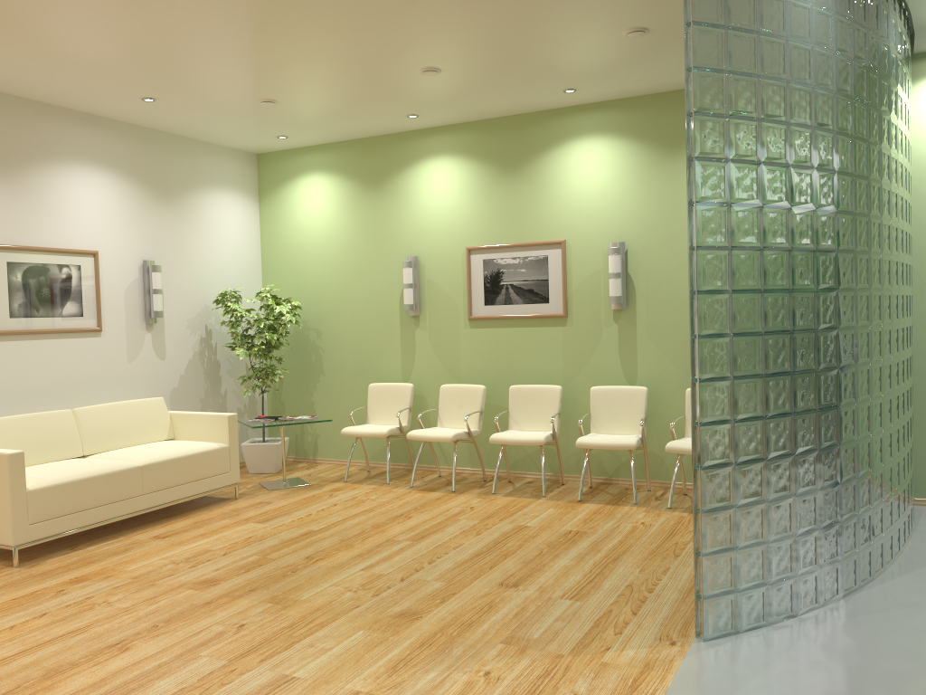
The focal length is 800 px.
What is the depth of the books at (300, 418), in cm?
745.6
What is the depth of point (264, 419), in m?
7.402
